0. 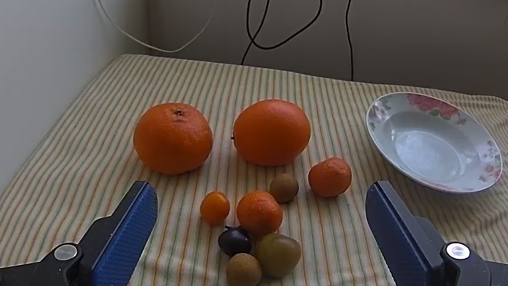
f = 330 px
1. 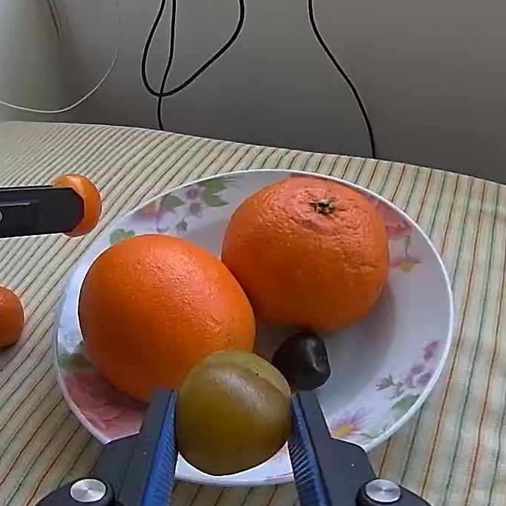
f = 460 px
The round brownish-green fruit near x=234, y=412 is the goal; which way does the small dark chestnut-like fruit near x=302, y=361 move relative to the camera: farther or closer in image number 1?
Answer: closer
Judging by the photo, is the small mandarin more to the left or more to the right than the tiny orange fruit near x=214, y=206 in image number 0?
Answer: right
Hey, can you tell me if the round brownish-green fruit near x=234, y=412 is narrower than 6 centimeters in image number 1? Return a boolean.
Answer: true
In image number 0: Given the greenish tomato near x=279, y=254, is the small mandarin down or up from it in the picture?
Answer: up
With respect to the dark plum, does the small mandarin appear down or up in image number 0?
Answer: up
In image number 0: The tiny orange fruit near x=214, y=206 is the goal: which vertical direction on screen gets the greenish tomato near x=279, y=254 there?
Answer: up
